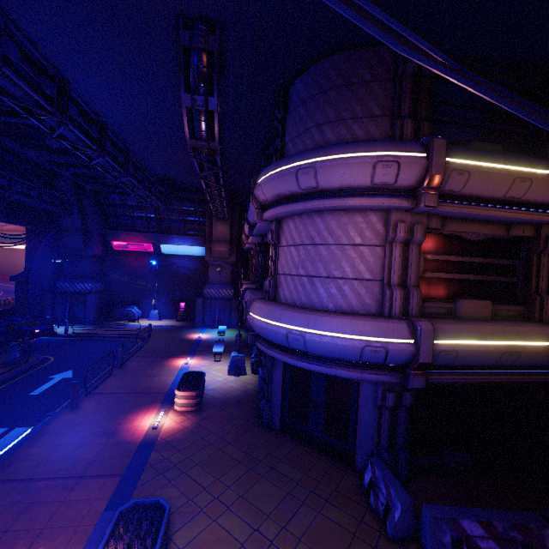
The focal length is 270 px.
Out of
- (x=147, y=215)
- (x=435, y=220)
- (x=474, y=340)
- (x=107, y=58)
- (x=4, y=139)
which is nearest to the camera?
(x=474, y=340)

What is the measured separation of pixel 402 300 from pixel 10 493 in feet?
36.4

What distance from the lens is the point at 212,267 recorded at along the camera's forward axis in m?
26.8

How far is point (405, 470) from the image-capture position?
773 cm

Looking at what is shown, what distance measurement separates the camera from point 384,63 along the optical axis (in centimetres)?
782

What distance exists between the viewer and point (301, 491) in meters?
7.29

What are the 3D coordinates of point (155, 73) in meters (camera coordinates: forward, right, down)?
(9.91, -4.29, -7.27)

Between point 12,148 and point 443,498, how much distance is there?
90.6 feet

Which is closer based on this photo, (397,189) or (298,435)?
(397,189)

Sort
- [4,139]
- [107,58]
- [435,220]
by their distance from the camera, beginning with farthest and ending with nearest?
[4,139] > [107,58] > [435,220]

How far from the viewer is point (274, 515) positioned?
21.4ft

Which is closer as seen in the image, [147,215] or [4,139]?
[4,139]

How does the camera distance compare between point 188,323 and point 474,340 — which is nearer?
point 474,340

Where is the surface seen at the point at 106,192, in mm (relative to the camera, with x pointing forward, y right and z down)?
(25594, -15636, -7638)

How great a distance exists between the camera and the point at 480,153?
7227 millimetres

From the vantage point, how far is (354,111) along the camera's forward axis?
802 cm

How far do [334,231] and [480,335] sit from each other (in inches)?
189

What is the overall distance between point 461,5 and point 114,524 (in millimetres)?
13964

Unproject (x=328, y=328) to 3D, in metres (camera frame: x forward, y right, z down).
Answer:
(7.31, 1.45, 1.45)

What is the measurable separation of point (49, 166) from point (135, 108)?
13834 millimetres

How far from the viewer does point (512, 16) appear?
707cm

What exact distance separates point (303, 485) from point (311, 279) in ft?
18.8

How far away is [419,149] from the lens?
688 cm
